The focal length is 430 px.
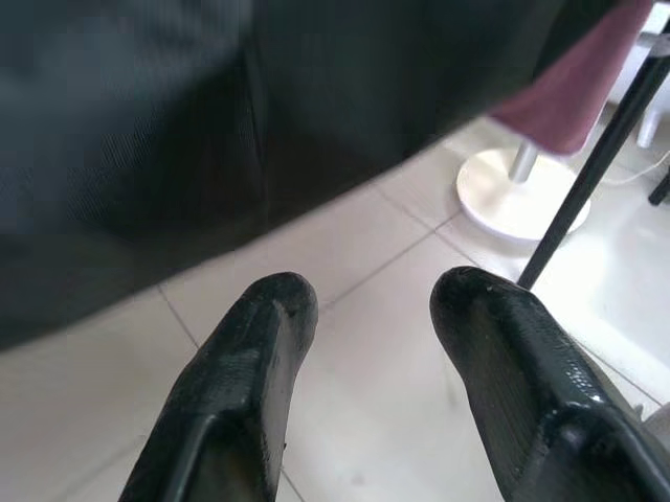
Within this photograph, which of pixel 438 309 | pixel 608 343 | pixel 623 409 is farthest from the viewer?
pixel 608 343

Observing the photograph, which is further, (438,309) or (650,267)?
(650,267)

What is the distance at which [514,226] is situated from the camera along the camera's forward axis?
0.968 meters

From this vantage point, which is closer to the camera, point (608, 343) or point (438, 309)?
point (438, 309)

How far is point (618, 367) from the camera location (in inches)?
31.90

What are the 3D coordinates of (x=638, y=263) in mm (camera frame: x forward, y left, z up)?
(932, -654, -26)

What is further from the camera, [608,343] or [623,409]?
[608,343]

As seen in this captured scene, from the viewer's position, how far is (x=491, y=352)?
71 millimetres

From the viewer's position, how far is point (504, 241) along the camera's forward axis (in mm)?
981

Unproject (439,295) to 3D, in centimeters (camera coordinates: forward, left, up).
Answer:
(9.6, -2.2, -1.0)

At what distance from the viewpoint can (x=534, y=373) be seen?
0.198 ft

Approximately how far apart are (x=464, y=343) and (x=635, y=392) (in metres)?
0.903

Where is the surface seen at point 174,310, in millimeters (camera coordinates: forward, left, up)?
(859, 337, -120)

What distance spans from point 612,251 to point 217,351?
1.089m

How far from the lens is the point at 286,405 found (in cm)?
7.9

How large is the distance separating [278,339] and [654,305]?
3.416ft

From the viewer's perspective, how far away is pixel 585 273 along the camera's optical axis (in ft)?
3.034

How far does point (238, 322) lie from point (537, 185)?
3.643 ft

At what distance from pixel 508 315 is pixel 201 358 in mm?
50

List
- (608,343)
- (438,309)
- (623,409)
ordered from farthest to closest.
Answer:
(608,343) → (438,309) → (623,409)

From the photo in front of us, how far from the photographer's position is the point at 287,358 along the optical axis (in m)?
0.077

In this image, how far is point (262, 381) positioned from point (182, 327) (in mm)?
836

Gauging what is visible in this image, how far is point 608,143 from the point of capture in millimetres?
609
